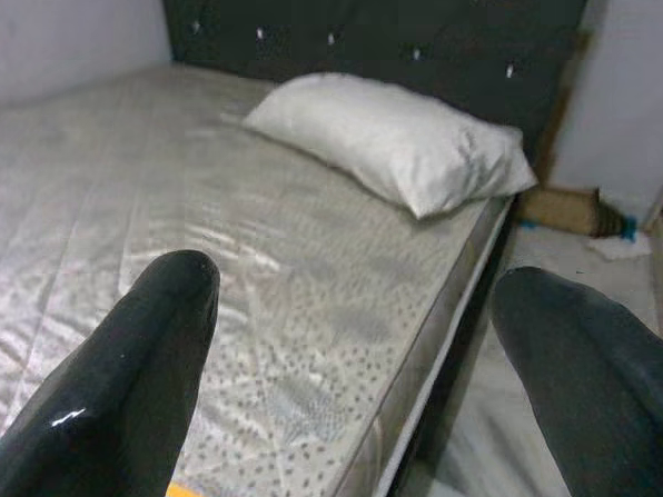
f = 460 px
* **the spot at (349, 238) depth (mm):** 825
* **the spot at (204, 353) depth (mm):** 95
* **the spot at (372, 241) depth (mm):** 818
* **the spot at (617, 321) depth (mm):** 72
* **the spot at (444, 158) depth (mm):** 861
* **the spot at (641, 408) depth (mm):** 60
